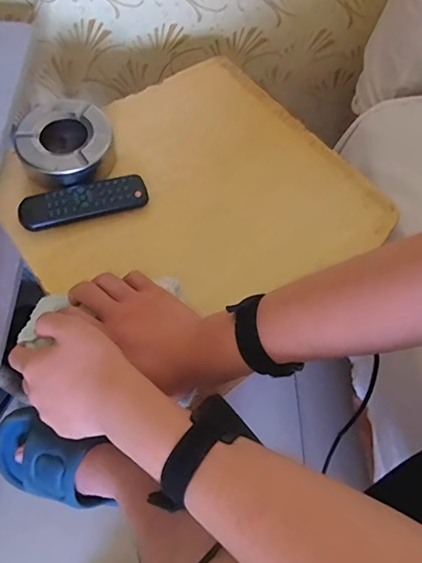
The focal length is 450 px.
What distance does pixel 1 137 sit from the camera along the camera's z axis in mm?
521

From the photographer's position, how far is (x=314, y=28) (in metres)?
0.73

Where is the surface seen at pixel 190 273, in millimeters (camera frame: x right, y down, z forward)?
(-24, -10, 544)

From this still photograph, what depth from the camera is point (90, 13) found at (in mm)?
706

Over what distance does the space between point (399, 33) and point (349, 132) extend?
5.51 inches

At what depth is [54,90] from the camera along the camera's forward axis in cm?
82.7

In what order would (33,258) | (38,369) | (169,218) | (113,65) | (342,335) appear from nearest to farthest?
(342,335), (38,369), (33,258), (169,218), (113,65)

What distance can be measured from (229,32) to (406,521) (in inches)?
28.65

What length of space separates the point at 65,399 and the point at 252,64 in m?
0.68

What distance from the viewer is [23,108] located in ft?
2.82

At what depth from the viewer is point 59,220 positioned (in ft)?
1.59

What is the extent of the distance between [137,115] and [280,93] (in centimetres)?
37.2

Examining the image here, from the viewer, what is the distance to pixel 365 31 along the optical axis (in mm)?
736

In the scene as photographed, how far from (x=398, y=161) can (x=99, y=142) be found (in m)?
0.41

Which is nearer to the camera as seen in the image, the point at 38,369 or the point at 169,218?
the point at 38,369

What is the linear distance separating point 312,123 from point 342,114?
63 mm

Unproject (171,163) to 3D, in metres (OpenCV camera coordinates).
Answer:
(-0.049, -0.146, 0.554)

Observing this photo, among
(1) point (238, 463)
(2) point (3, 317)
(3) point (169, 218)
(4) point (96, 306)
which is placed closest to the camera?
(1) point (238, 463)

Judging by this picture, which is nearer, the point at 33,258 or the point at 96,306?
the point at 96,306

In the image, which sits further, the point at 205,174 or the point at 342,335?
the point at 205,174

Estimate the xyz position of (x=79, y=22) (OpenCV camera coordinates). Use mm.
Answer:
(-212, -418, 720)

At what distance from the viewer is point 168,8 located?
0.70 m

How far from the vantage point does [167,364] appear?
392 millimetres
